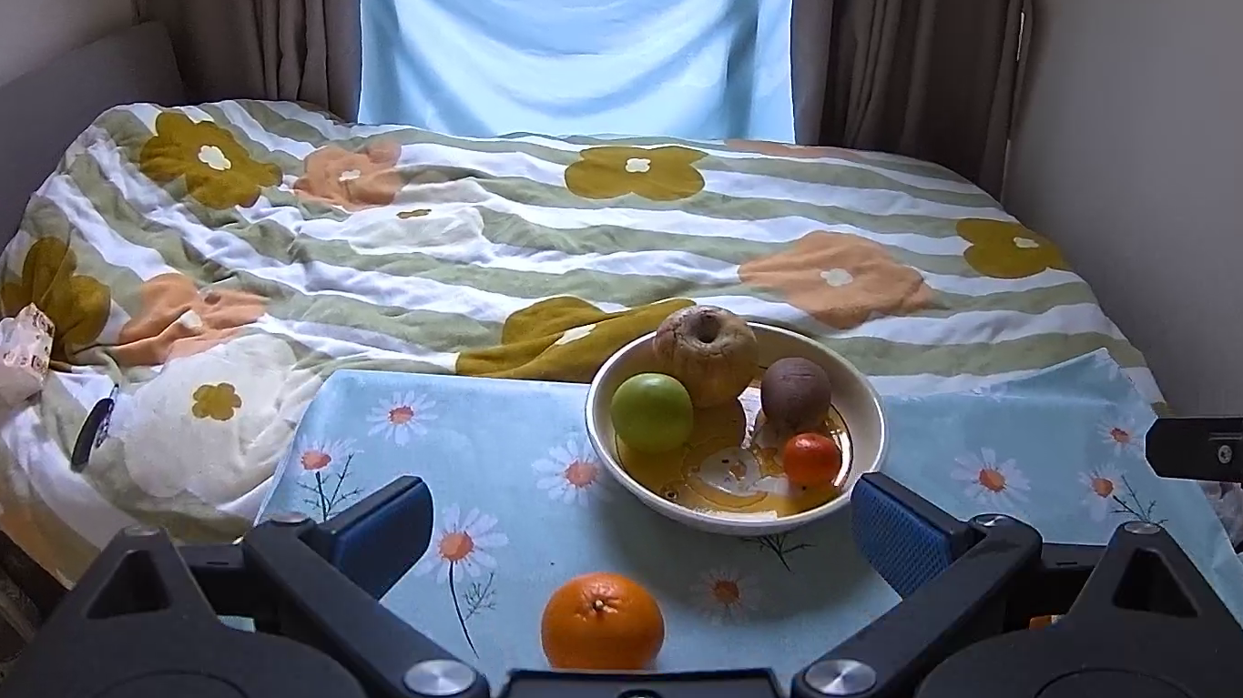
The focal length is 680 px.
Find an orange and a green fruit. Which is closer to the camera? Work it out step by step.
Orange: pixel (597, 623), depth ≈ 29.4 cm
Green fruit: pixel (648, 406), depth ≈ 42.0 cm
Depths: 29.4 < 42.0
Closer: orange
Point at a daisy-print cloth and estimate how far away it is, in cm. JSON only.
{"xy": [1048, 447], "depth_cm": 45.0}
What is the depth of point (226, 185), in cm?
110.0
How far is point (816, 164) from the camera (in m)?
1.319
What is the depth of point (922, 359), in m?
0.827
